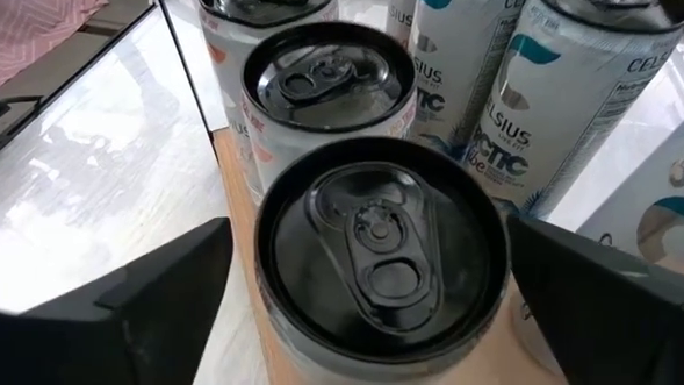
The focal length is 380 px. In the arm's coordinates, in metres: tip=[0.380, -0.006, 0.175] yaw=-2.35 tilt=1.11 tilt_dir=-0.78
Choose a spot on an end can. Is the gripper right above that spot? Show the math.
End can: at (381, 246)
Spot straight below the gripper: (367, 238)
Error right in the picture ≈ 0.000 m
Error up in the picture ≈ -0.016 m
Picture right, in the arm's axes = (cos(yaw), sin(yaw)) = (cos(-2.35), sin(-2.35)) = (-0.703, -0.711)
Picture up, in the arm's axes = (-sin(yaw), cos(yaw)) = (0.711, -0.703)
Move = error right × picture right + error up × picture up = 0.000 × (-0.703, -0.711) + (-0.016) × (0.711, -0.703) = (-0.011, 0.011) m
Target = tip + move = (0.380, -0.006) + (-0.011, 0.011) = (0.369, 0.005) m
Distance to move = √((-0.011)² + 0.011²) = 0.016 m
Lined up (within 0.02 m)? 0.016 < 0.02, so yes
